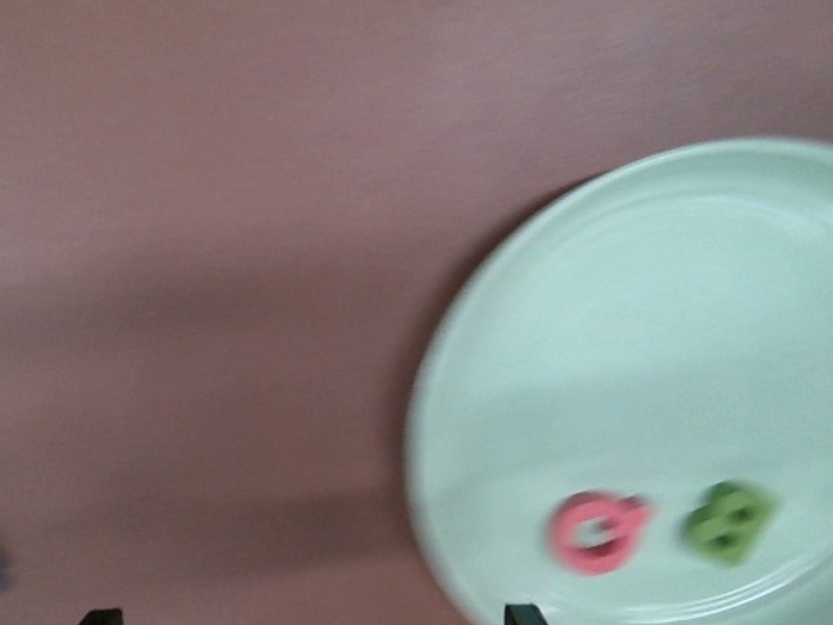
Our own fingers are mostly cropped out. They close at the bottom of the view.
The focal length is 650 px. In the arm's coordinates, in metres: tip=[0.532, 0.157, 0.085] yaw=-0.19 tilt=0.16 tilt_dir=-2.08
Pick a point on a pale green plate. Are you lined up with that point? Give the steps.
Pale green plate: at (673, 337)
Where the gripper would land: (338, 475)
Offset right in the picture ≈ 0.121 m
Offset up in the picture ≈ 0.054 m
Picture right, in the arm's axes = (cos(yaw), sin(yaw)) = (cos(-0.19), sin(-0.19)) = (0.982, -0.189)
Picture up, in the arm's axes = (-sin(yaw), cos(yaw)) = (0.189, 0.982)
Move = offset right * picture right + offset up * picture up = 0.121 * (0.982, -0.189) + 0.054 * (0.189, 0.982) = (0.129, 0.030) m
Goal = tip + move = (0.532, 0.157) + (0.129, 0.030) = (0.661, 0.187) m
Length of the move = sqrt(0.129^2 + 0.030^2) = 0.132 m
Lined up (within 0.02 m)? 0.132 >= 0.02, so no
